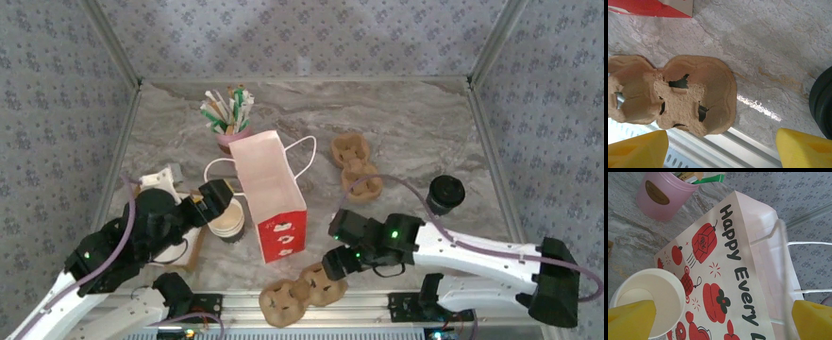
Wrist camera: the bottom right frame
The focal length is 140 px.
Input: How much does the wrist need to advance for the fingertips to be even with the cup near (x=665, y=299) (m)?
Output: 0.100 m
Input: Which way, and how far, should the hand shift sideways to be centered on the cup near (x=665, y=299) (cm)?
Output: left: 9.3 cm
